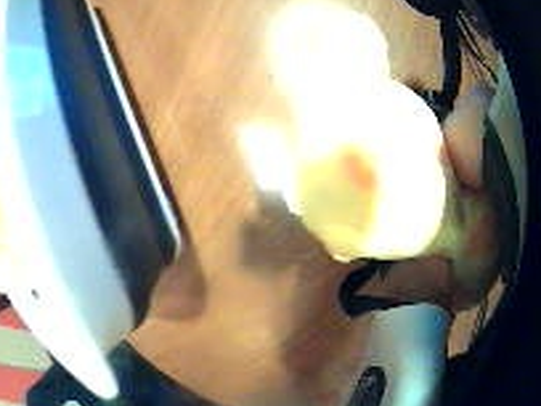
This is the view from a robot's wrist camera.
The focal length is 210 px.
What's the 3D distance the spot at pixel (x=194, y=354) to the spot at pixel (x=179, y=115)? 266 millimeters.
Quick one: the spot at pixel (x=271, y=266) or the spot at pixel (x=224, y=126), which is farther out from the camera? The spot at pixel (x=271, y=266).
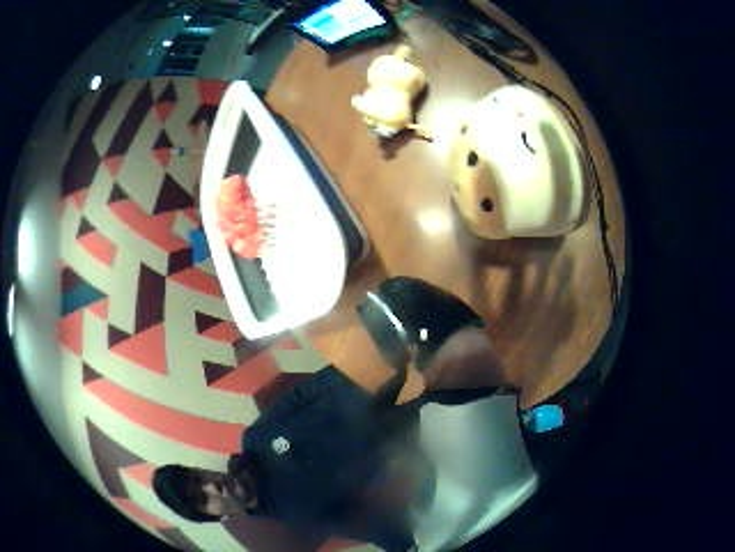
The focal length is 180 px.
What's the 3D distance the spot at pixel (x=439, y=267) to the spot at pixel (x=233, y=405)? 1374 millimeters.
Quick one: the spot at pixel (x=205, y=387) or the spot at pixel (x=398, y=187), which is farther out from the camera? The spot at pixel (x=205, y=387).
